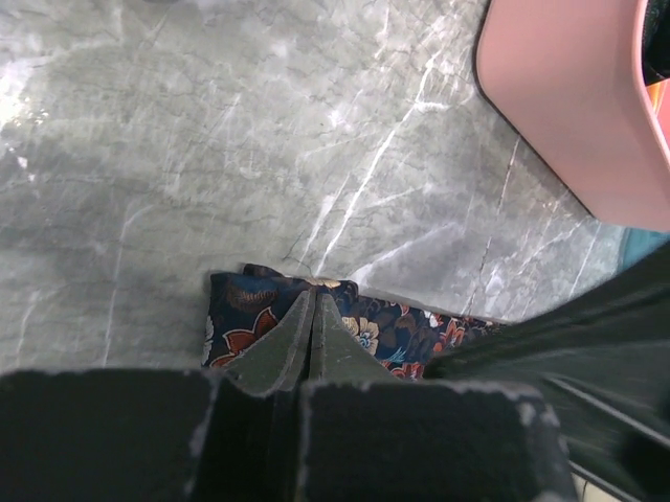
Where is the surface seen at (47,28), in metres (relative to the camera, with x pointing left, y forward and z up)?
(0.078, 0.111, 0.062)

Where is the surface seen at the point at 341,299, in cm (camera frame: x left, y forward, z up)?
(-0.4, 18.6, -2.1)

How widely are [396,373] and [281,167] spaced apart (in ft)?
0.411

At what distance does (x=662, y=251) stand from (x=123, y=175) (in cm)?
17.3

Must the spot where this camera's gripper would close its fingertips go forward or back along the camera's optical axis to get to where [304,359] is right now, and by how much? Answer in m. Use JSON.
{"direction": "back", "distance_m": 0.061}

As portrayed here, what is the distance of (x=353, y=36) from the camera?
178mm

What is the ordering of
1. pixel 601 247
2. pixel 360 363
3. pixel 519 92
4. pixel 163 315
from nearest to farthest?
pixel 360 363 → pixel 163 315 → pixel 519 92 → pixel 601 247

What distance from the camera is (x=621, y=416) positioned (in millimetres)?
124

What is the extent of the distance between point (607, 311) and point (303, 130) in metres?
0.126

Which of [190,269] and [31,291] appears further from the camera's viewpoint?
[190,269]

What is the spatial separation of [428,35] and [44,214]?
0.623 feet

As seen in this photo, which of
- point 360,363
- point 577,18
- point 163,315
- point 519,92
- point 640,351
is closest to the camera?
point 360,363

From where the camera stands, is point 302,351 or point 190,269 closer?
point 302,351

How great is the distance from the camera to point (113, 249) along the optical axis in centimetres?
13.1

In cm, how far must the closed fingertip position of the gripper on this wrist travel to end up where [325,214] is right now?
5.0

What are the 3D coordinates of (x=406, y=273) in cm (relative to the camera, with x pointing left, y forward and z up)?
(-4.1, 23.0, -1.1)

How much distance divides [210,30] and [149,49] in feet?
0.076

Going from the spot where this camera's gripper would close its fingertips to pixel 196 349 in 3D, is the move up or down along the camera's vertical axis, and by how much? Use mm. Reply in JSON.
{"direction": "down", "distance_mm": 19}

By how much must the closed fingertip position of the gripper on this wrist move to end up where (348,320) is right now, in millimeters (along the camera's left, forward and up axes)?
(-13, 39, -13)

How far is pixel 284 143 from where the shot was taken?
0.165 m

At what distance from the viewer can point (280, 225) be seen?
6.72 inches

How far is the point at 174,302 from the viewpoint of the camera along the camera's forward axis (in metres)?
0.147

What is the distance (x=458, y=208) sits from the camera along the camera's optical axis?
0.252 meters

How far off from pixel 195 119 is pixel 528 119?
0.669 ft

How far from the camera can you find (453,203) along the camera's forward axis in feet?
0.815

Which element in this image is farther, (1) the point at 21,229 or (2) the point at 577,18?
(2) the point at 577,18

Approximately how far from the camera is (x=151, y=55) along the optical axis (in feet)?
0.422
